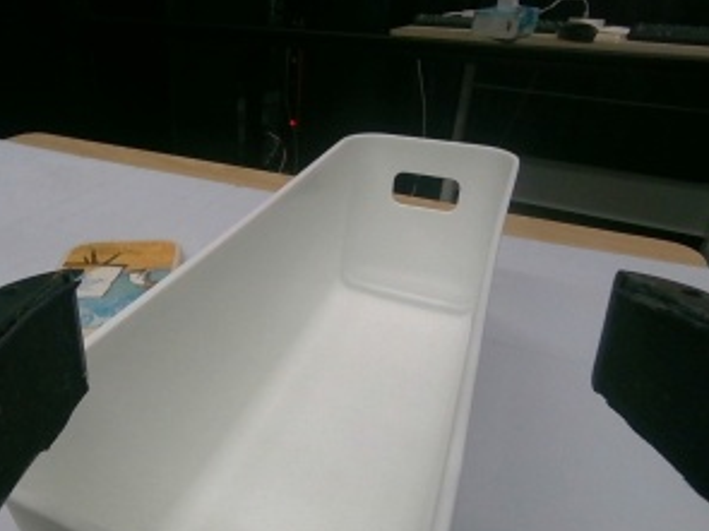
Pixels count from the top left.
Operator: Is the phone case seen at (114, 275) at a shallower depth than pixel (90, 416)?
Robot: No.
